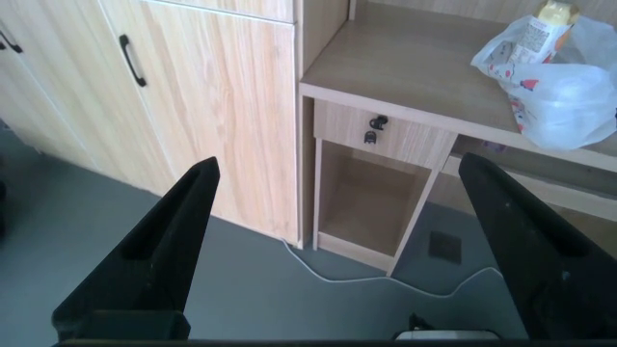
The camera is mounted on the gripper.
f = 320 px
How far into the scene is the point at (457, 209), counting from the camera? Answer: About 122.0 centimetres
Please determine how far apart the cabinet at (232, 106) and the shopping bag at (558, 93) are. Answer: About 59.0 centimetres
What's the distance to the shopping bag at (558, 93) from the camera position? Answer: About 46.9 centimetres
Please verify whether the lens is less than 20 centimetres from the point at (533, 132). Answer: No
